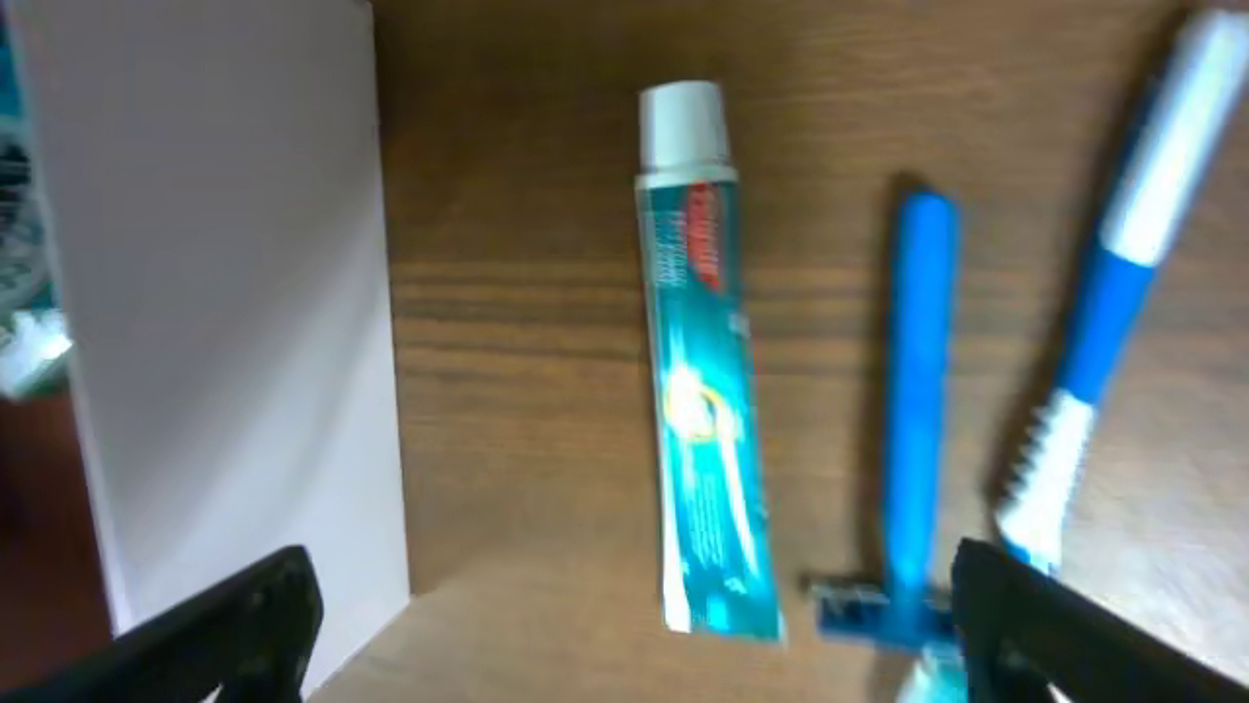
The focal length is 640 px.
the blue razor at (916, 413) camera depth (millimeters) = 151
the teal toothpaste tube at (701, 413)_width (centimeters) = 2.4
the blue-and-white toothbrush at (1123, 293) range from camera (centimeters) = 13.6
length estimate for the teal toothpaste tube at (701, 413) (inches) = 5.8
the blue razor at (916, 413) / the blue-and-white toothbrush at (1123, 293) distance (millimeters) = 49
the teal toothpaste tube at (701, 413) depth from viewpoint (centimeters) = 16.0
